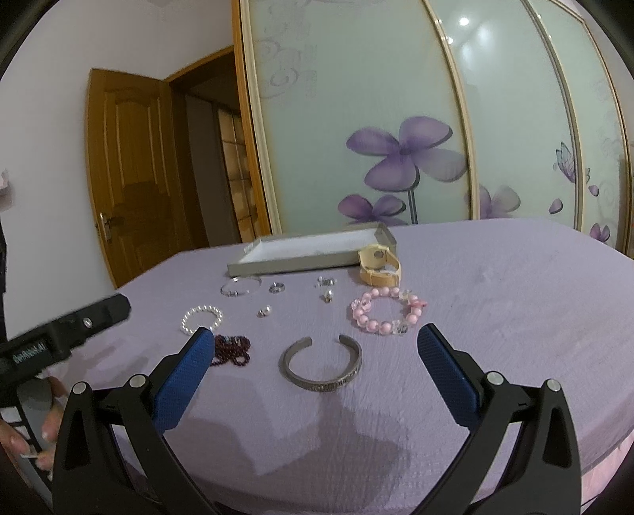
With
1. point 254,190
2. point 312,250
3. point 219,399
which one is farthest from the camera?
point 254,190

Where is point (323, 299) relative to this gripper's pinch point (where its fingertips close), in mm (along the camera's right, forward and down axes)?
(9, 178, 16)

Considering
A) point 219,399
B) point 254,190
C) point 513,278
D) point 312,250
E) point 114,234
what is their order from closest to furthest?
point 219,399, point 513,278, point 312,250, point 254,190, point 114,234

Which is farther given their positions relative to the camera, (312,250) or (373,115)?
(373,115)

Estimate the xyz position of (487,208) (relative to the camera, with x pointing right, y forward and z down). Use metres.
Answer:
(0.739, 0.852, -0.209)

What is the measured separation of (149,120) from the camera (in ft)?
4.145

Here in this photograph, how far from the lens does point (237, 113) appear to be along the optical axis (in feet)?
9.684

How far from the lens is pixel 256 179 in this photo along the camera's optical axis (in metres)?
0.924

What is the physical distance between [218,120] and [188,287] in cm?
278.0

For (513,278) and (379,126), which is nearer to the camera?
(513,278)

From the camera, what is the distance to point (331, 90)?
0.776m

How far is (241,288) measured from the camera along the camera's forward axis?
1.246 ft

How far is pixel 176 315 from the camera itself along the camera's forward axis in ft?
1.032

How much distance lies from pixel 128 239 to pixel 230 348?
1.438m

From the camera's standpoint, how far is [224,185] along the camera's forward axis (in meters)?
2.594

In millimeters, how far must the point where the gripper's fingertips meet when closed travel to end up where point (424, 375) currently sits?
104

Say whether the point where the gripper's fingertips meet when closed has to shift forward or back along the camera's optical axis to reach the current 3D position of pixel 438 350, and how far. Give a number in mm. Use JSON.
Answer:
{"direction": "back", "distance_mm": 45}

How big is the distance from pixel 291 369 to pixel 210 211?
2333mm

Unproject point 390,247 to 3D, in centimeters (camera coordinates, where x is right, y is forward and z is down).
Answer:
(11.7, 37.1, -1.5)

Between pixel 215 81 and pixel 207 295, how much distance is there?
2.290 metres

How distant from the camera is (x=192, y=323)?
0.284 meters

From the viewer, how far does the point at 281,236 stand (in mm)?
587

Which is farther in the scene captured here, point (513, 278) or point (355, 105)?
point (355, 105)

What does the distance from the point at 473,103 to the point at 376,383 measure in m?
1.078

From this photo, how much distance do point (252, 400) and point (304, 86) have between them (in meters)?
0.994

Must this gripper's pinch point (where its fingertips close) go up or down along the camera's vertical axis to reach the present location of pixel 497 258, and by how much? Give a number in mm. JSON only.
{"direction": "up", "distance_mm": 35}

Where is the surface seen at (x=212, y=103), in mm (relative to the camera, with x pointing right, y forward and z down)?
(-1207, 2246, -1786)
